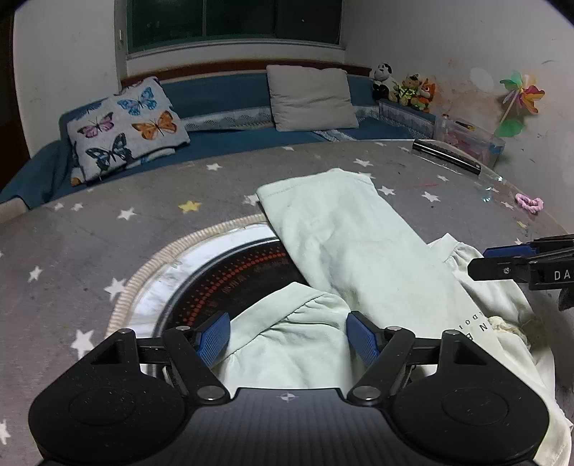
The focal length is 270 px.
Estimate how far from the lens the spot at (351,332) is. about 13.7cm
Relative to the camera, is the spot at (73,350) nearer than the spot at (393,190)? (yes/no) yes
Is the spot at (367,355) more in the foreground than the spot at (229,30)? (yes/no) yes
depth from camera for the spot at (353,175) about 30.6cm
